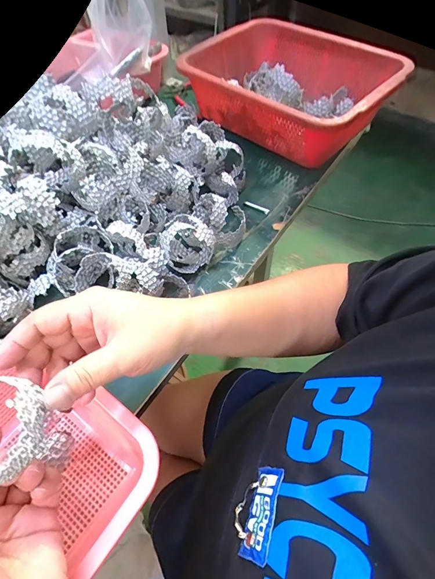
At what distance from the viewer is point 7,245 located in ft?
1.111

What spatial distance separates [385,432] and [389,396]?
0.021 m

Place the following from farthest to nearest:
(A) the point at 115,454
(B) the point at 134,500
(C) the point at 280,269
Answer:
(C) the point at 280,269, (A) the point at 115,454, (B) the point at 134,500

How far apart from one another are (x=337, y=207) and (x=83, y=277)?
4.514 feet

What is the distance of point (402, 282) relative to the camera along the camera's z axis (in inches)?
9.64

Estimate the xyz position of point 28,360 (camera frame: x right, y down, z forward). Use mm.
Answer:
(-129, 49, 221)

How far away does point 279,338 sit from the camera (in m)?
0.299

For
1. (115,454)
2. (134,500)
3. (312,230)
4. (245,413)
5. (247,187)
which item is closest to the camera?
(134,500)

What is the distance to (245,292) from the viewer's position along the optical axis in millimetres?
290

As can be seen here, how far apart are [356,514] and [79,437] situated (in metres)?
0.263

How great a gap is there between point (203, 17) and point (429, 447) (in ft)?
6.141

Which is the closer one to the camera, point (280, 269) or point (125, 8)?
point (125, 8)

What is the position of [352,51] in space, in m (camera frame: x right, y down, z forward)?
(0.205, -0.360, 0.488)

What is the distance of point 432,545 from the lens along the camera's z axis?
5.62 inches

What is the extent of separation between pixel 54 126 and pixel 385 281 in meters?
0.398

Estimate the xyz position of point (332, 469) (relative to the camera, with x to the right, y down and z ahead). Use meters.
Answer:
(0.066, 0.104, 0.187)

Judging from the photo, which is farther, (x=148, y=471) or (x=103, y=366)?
(x=148, y=471)

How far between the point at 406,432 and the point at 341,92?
549mm

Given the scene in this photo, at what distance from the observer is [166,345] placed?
0.221 metres

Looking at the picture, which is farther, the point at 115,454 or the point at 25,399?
the point at 115,454

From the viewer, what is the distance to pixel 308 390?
242mm

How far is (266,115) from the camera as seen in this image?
0.488 metres

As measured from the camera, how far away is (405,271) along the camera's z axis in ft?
0.812
